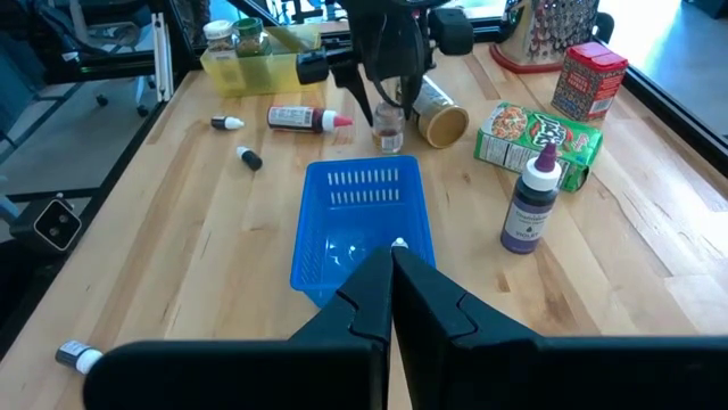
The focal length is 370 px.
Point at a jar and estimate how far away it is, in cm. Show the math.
Location: (388, 132)
Edge pixels: (373, 127), (403, 127)
Size in the image = 403 − 373 = 30 px
True size ≈ 3.6 cm
Depth = focal length × true size ÷ size in the image = 370 × 3.6 ÷ 30 = 44.4 cm
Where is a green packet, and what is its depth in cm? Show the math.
Location: (519, 129)
Edge pixels: (484, 125), (592, 163)
Size in the image = √((592 − 484)² + (163 − 125)²) = 114 px
True size ≈ 12.0 cm
Depth = focal length × true size ÷ size in the image = 370 × 12.0 ÷ 114 = 38.9 cm
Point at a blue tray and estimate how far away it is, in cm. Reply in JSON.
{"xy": [362, 201], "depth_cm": 41.0}
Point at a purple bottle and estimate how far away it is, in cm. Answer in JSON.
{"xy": [537, 191], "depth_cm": 30.1}
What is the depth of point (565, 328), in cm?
30.0
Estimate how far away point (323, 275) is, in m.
0.356
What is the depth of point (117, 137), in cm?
215.7
